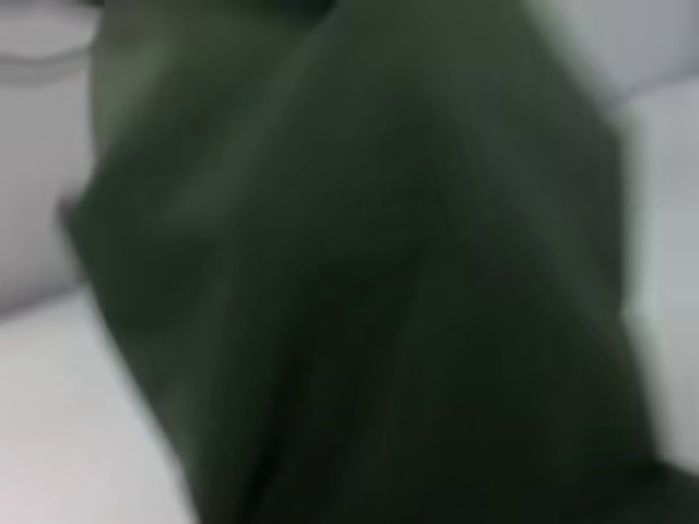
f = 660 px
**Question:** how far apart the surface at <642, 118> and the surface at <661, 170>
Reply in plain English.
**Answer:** Roughly 24.7 cm.

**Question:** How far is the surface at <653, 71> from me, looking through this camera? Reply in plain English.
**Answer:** About 101.1 cm.

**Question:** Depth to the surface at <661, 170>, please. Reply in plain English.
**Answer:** It's roughly 68.3 cm from the lens.

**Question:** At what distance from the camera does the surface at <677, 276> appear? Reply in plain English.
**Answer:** 46.0 cm.

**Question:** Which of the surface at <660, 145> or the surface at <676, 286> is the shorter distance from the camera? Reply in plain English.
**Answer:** I'd say the surface at <676, 286>.

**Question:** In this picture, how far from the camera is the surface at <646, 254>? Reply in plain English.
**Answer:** Looks like 50.2 cm.

